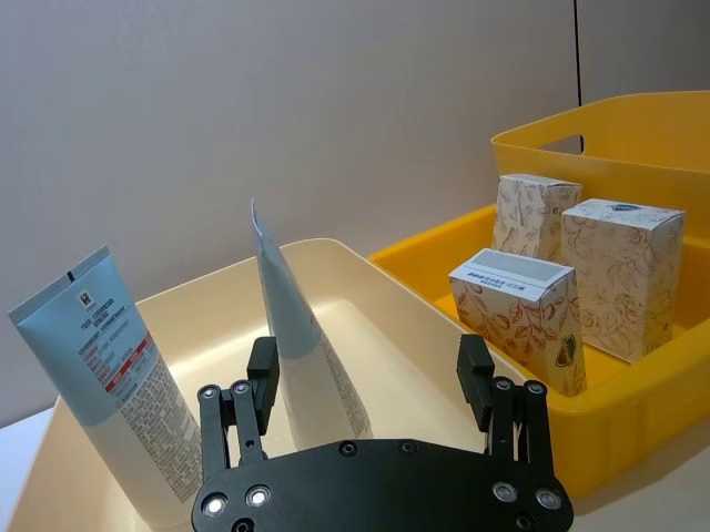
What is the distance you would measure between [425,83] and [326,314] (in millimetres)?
277

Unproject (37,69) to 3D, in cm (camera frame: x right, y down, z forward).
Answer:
(-26.2, -16.5, 35.8)

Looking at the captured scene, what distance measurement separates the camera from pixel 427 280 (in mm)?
420

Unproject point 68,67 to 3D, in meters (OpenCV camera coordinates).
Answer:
(-0.241, -0.170, 0.365)

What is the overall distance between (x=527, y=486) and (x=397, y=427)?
7.82 inches

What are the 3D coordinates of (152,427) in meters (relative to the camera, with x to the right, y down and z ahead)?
(-0.103, 0.082, 0.222)

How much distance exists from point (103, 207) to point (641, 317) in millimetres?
447

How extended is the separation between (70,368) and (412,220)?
0.409 metres

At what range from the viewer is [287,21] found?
41.5 cm

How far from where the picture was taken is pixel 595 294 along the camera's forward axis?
0.299 m

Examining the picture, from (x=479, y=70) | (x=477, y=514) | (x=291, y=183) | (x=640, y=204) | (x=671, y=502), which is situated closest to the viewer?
(x=477, y=514)

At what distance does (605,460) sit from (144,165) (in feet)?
1.388

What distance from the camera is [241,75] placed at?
0.415 meters

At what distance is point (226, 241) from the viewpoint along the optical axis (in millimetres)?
460

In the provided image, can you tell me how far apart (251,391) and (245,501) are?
0.048 m

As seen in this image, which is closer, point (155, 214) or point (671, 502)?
point (671, 502)

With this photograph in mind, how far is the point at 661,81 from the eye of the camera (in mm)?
603

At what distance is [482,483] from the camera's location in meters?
0.112

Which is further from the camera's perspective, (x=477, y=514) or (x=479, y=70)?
(x=479, y=70)

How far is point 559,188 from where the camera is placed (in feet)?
1.137

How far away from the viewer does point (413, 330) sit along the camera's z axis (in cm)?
31.8

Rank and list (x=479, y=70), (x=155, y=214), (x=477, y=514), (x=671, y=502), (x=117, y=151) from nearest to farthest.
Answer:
(x=477, y=514), (x=671, y=502), (x=117, y=151), (x=155, y=214), (x=479, y=70)
